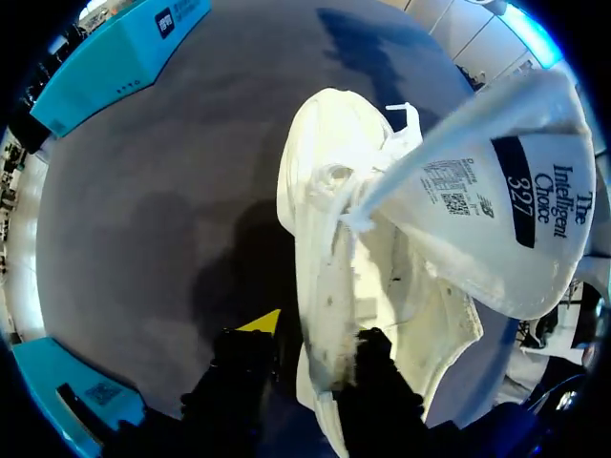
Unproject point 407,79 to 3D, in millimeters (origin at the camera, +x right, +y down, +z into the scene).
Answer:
(161, -240, 214)

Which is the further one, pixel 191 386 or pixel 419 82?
pixel 419 82

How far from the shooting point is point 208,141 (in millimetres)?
167

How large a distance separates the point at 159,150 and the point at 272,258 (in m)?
0.167

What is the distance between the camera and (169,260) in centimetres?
15.0

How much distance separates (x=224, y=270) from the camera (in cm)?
15.5

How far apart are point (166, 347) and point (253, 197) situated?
0.169m

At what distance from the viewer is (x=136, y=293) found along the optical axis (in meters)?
0.140

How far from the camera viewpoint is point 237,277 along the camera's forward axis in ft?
0.511

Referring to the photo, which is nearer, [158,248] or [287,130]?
[158,248]

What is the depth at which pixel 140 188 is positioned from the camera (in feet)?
0.502

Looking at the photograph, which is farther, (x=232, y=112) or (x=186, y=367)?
(x=232, y=112)

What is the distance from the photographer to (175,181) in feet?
0.520

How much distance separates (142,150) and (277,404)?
30.2 cm

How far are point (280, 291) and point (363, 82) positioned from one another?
10.43 inches

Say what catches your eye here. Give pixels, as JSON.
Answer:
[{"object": "tongue", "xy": [487, 218]}, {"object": "shoe", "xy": [413, 349]}]

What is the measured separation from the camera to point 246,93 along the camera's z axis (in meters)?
0.179

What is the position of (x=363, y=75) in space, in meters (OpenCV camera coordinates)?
(0.080, -0.214, 0.202)
